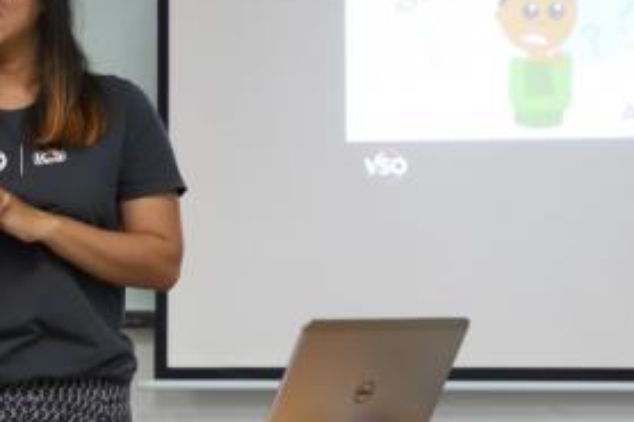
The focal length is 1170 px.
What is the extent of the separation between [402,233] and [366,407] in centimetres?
132

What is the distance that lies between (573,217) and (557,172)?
0.11 metres

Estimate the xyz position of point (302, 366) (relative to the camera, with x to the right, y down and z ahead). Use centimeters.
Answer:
(-2, 18, 138)

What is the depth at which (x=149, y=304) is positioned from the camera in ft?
9.32

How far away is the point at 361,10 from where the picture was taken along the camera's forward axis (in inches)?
111

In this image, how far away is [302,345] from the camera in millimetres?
1364

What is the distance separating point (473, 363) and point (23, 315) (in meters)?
1.50

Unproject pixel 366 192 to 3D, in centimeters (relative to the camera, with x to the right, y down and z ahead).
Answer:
(12, -4, 282)

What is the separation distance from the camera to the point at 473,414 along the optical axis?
284 centimetres

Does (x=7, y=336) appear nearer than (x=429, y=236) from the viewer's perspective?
Yes

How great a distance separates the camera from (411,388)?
5.10 feet

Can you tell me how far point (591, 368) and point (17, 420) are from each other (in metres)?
1.65

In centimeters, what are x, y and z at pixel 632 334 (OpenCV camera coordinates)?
(74, 29, 277)

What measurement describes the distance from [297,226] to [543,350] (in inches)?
25.7

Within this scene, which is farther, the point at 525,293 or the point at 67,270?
the point at 525,293

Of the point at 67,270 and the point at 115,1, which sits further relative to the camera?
the point at 115,1

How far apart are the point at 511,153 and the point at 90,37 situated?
1.07m

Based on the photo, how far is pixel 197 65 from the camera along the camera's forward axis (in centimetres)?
283

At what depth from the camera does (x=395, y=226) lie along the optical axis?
9.23 ft

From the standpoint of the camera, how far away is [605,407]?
2833 mm

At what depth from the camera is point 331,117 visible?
9.26ft
